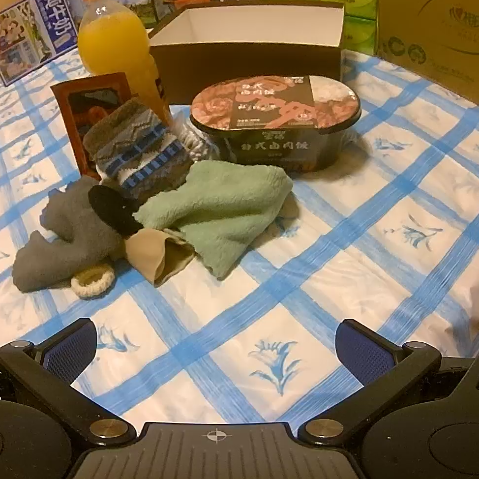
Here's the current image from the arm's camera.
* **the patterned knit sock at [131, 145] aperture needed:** 9.0 centimeters
